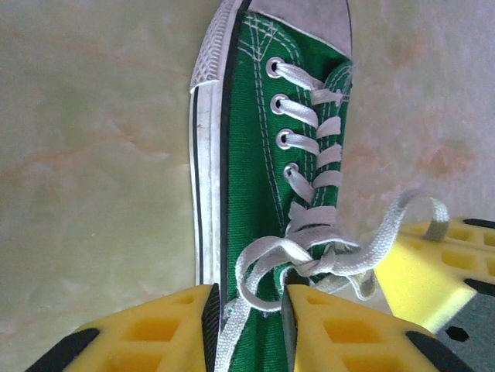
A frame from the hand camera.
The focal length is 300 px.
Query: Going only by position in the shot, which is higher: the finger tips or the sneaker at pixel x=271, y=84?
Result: The sneaker at pixel x=271, y=84.
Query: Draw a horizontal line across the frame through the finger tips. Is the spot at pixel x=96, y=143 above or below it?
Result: Above.
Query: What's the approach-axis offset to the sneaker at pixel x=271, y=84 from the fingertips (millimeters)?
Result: Around 82 mm.
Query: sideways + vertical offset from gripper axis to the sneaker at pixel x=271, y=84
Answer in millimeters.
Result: 9 mm to the right / 44 mm up.
